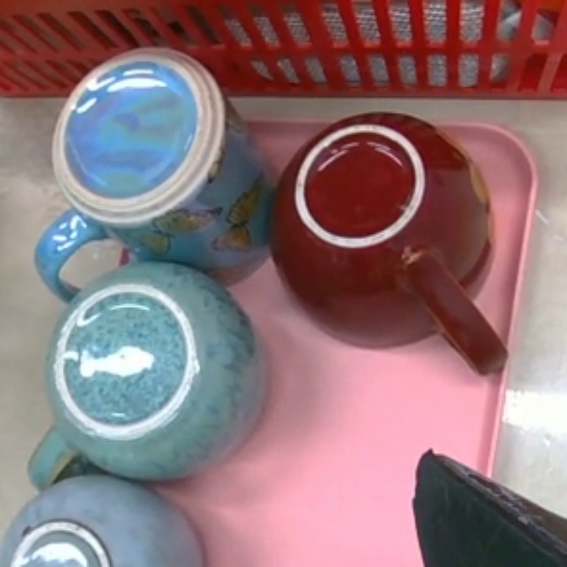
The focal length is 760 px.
I need to know whether the red mug is too wide for fingers that open to 4 cm. Is it?
Yes
Which way, right or left, should the handle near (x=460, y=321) be shifted to be centred horizontally in the image?
Left
Would moving the red mug left or right bring it to the horizontal centre of the image?
Left
Up or down in the image: which way must the handle move to reach the red mug?
Up
